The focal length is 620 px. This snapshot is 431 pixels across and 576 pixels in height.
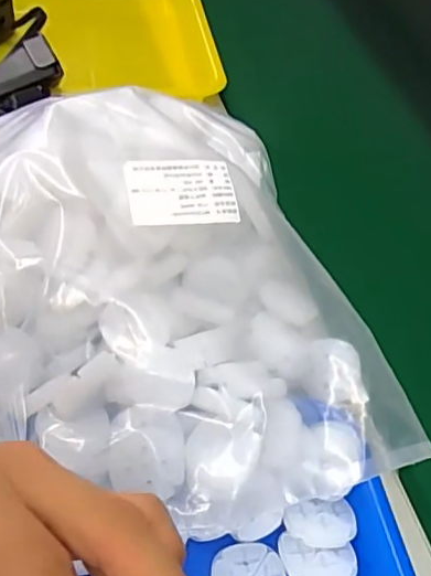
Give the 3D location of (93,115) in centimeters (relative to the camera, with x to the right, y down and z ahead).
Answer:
(-7.0, -9.7, 35.9)

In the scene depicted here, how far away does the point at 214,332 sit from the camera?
0.33 m

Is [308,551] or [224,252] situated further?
[224,252]

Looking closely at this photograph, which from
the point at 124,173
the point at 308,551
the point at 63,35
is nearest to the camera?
the point at 308,551

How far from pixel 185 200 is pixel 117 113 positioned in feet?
0.24

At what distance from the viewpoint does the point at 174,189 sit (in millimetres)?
337

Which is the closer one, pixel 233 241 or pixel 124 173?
pixel 124 173

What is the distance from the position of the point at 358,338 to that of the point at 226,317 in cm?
7.2

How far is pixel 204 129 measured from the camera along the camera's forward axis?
38.7 cm

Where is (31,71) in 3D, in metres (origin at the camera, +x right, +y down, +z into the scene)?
(-0.140, -0.163, 0.478)

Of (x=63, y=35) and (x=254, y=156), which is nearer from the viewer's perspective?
(x=254, y=156)

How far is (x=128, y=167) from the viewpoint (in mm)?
336

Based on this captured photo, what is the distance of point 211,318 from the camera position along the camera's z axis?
332 millimetres

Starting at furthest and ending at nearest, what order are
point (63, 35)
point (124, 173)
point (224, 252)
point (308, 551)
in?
point (63, 35), point (224, 252), point (124, 173), point (308, 551)

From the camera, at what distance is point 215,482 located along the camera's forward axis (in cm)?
28.0

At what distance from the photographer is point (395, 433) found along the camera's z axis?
0.31 m

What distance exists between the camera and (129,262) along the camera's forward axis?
326 millimetres

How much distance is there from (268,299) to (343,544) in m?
0.14

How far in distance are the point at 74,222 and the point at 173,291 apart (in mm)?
64

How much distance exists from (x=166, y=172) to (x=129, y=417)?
0.13 meters

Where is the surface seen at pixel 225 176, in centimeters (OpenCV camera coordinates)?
(0.5, -6.1, 35.2)

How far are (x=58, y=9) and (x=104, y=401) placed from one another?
21.58 inches

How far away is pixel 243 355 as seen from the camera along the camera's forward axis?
0.33 m
